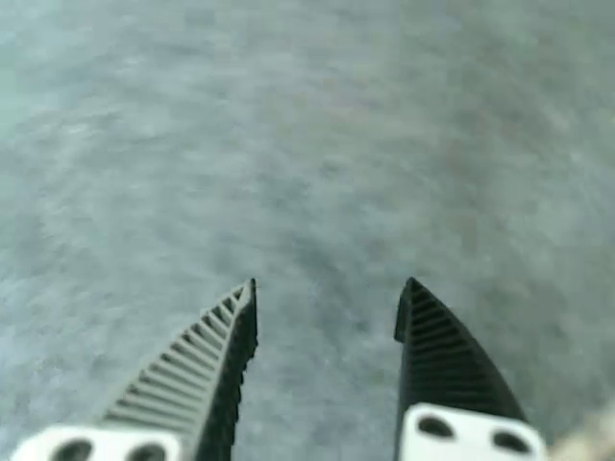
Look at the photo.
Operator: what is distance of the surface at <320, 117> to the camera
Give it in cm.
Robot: 16.7 centimeters.
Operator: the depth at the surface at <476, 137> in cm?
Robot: 16.8 centimeters.
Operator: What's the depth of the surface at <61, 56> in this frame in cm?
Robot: 16.9 centimeters.
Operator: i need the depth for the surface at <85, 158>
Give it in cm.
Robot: 16.2 centimeters.
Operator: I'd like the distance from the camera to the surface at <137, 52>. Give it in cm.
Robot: 17.0 centimeters.
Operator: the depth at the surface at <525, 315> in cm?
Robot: 15.7 centimeters.
